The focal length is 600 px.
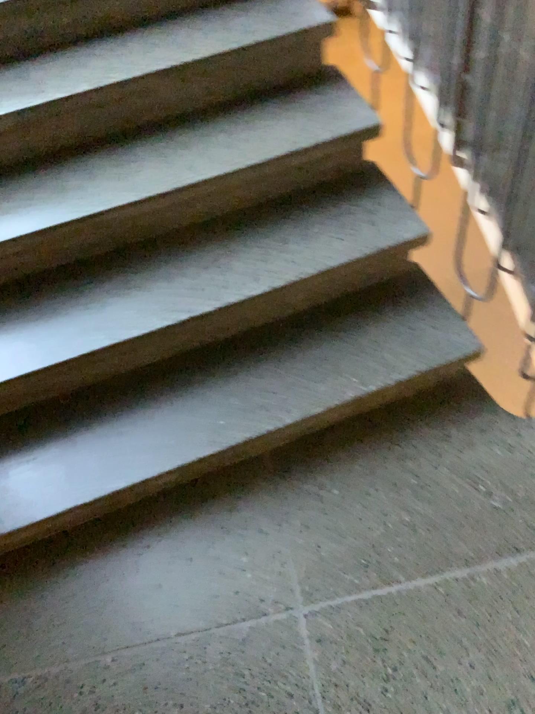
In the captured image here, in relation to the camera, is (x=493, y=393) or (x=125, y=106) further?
(x=125, y=106)

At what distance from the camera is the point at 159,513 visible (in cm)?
149

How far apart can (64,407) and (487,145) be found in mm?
1652

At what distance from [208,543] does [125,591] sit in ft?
0.71

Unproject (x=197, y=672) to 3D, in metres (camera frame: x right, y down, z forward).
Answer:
(-0.14, 0.68, 1.26)

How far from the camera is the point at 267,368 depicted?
1.55 m

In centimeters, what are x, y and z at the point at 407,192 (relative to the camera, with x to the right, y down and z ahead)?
(39, -44, 167)

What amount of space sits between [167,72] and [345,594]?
140 centimetres

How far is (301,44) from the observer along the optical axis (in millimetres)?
1737

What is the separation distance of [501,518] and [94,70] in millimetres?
1588

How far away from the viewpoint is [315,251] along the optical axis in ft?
5.16

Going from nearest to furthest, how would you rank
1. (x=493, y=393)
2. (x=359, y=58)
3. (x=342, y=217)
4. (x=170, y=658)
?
(x=170, y=658), (x=493, y=393), (x=342, y=217), (x=359, y=58)

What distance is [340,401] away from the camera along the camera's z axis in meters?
1.46

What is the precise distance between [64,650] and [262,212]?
1.20m

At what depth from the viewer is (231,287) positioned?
4.99 feet

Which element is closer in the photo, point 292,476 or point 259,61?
point 292,476

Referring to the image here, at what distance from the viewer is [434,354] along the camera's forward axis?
4.93 ft

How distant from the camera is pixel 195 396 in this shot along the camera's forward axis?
5.00 ft

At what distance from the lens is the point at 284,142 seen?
1616 millimetres

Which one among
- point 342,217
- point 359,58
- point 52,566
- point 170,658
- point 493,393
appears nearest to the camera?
point 170,658

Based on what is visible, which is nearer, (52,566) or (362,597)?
(362,597)

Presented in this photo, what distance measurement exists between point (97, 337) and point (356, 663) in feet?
3.10

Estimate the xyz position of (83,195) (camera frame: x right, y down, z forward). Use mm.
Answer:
(-485, -410, 1584)
